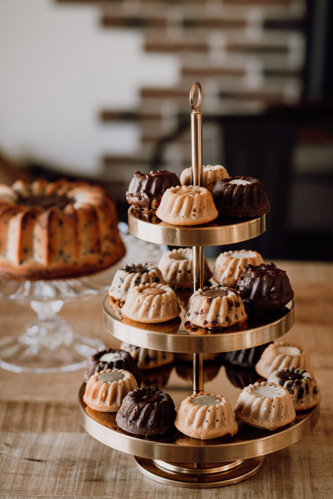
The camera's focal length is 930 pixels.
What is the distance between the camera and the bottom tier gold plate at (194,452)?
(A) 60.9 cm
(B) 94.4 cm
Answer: B
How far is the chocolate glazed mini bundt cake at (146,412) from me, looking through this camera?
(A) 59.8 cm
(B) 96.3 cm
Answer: B
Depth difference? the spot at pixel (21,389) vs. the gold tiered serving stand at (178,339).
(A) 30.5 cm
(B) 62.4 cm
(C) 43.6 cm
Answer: A
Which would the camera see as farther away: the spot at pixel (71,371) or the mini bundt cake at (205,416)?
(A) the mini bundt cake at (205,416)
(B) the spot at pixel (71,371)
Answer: B
